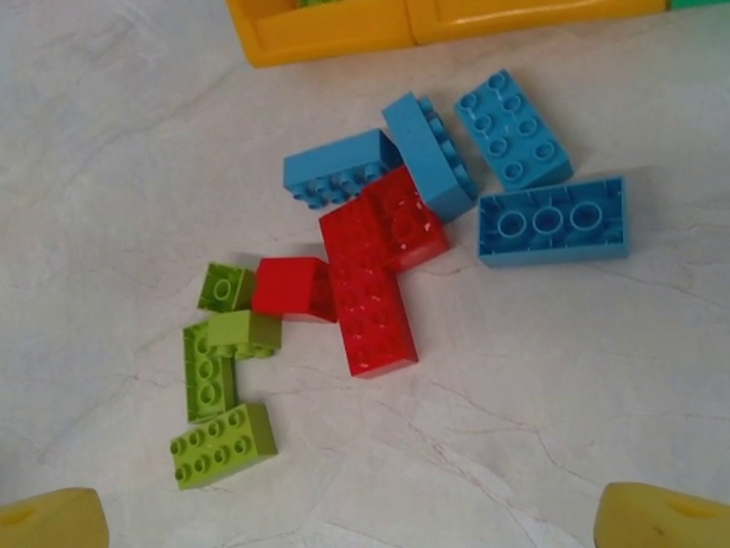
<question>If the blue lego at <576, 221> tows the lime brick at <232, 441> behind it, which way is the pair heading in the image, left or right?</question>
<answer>Right</answer>
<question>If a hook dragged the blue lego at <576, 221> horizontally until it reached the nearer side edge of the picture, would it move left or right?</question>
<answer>Right</answer>
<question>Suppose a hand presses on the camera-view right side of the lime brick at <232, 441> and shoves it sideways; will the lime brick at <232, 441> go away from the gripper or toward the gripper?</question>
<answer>Away from the gripper</answer>
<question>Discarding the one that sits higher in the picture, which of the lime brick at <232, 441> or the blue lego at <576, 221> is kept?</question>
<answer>The lime brick</answer>
